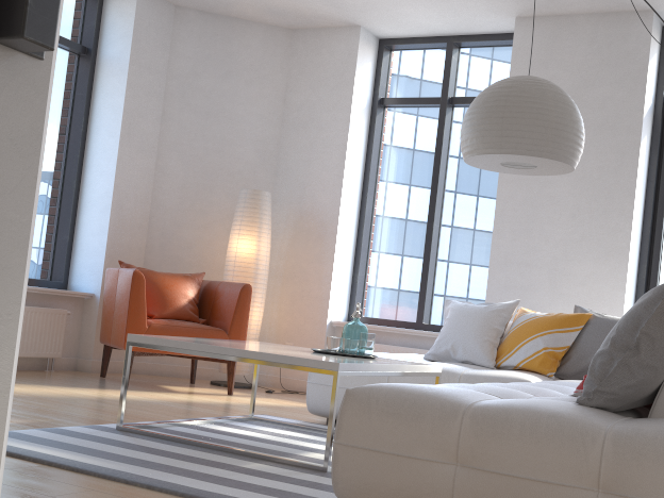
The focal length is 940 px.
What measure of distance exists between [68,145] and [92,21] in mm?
985

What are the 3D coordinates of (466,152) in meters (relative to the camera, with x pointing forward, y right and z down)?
(4.56, 0.65, -0.46)

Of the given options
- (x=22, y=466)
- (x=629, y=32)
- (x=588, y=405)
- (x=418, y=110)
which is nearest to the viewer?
(x=588, y=405)

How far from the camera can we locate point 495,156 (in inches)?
176

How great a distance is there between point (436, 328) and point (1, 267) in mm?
6381

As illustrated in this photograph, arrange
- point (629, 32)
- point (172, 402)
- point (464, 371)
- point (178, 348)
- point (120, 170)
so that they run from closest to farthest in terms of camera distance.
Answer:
point (178, 348) → point (464, 371) → point (172, 402) → point (629, 32) → point (120, 170)

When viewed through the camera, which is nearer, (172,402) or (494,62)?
(172,402)

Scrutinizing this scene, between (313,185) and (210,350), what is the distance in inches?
152

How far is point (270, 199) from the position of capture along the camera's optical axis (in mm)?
7486

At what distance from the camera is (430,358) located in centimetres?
581

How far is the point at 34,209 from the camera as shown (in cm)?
130

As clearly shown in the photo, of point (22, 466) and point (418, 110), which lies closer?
point (22, 466)

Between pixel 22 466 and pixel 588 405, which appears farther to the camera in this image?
pixel 22 466

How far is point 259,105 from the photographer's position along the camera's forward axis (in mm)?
7919

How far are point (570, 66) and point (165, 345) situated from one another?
4032mm

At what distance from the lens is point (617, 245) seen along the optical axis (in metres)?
6.52

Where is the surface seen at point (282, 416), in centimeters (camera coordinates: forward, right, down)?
(562, -30, 100)

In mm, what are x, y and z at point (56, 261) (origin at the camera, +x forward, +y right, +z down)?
(7367, -2139, 97)

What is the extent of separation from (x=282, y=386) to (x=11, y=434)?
12.8 ft

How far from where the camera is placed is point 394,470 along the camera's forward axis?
2.81 meters

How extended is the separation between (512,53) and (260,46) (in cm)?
215

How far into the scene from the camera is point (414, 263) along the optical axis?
774 centimetres

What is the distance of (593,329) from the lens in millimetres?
5426
